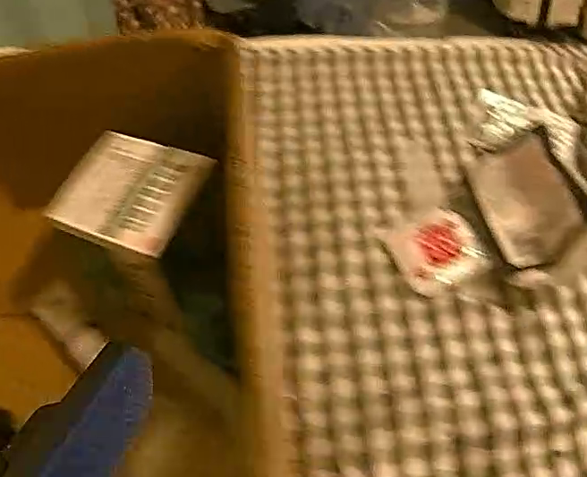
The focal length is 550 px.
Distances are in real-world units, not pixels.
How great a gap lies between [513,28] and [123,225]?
5.846 ft

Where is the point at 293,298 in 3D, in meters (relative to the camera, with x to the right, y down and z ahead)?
(0.000, 0.041, 0.375)

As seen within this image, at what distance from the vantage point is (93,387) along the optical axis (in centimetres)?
9.4

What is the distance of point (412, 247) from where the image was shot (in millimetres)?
390

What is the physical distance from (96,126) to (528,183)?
1.043 feet

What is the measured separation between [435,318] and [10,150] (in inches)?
13.06

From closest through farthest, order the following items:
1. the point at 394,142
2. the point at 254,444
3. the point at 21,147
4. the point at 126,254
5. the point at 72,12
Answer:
the point at 254,444 < the point at 126,254 < the point at 21,147 < the point at 394,142 < the point at 72,12

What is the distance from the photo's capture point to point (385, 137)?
467 mm

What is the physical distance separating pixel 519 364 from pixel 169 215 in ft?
0.770

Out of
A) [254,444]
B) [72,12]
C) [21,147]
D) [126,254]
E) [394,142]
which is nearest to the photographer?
[254,444]

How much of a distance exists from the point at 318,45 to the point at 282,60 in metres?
0.046

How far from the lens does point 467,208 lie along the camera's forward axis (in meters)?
0.411

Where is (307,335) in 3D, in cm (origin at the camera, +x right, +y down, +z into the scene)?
(0.8, 6.3, 35.6)

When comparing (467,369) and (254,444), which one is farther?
(467,369)

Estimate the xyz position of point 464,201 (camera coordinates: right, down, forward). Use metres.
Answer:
(0.133, -0.028, 0.416)

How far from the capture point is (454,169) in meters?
0.440

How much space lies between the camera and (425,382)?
0.326 m

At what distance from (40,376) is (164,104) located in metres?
0.202

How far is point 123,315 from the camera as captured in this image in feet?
1.202

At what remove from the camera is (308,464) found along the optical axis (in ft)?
0.980

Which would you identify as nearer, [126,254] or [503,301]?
[126,254]

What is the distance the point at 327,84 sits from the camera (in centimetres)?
50.7
